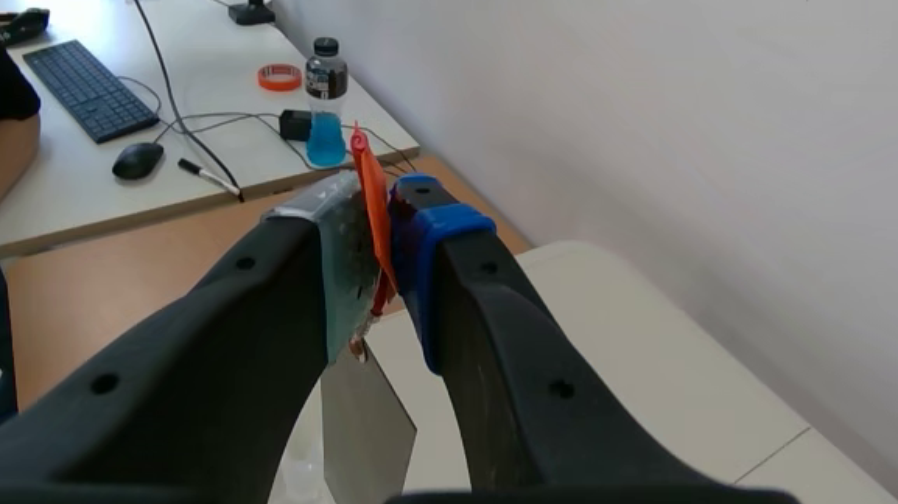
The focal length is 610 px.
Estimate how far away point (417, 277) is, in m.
0.11
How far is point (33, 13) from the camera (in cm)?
131.8
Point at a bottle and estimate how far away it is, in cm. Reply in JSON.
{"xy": [327, 75], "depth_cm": 97.9}
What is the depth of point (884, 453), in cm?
58.3
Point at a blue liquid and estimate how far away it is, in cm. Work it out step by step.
Location: (327, 145)
Opposite edges: (326, 112), (326, 165)
Span in the image = 165 - 112 = 53 px
True span ~ 9.3 cm
Distance from the camera = focal length * true span / span in the image = 610 * 9.3 / 53 = 107.0 cm
